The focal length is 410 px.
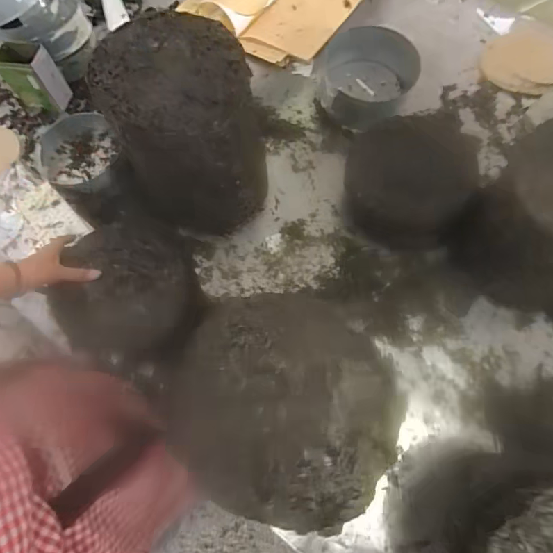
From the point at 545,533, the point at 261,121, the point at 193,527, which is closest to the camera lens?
the point at 545,533

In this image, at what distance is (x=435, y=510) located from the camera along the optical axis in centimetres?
61.4

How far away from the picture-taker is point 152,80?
504mm

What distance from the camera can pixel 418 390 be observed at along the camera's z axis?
67.3 cm

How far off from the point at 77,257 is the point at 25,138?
1.332 ft

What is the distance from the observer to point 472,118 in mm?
826

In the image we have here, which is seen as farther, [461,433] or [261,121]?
[261,121]

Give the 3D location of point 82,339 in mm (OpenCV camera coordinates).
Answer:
(-283, 90, 606)

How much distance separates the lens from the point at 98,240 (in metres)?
0.64

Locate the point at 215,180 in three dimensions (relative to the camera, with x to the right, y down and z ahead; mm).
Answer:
(-90, -143, 596)

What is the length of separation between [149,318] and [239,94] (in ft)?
1.16

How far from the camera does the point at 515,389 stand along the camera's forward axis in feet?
2.18

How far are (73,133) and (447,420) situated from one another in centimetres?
86.7

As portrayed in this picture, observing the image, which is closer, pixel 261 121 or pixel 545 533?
pixel 545 533

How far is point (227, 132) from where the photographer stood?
1.719ft

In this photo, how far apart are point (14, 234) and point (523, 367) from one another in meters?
0.90

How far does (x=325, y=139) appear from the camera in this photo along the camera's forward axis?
0.81 m

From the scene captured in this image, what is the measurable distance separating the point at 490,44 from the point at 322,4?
15.36 inches

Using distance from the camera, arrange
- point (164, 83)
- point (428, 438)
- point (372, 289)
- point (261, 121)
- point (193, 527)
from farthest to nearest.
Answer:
point (193, 527)
point (261, 121)
point (372, 289)
point (428, 438)
point (164, 83)

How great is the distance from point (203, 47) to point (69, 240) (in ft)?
1.19

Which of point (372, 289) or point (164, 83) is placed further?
point (372, 289)

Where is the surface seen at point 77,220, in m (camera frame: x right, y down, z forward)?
(-0.352, -0.101, 0.720)

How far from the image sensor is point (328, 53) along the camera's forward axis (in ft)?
2.78
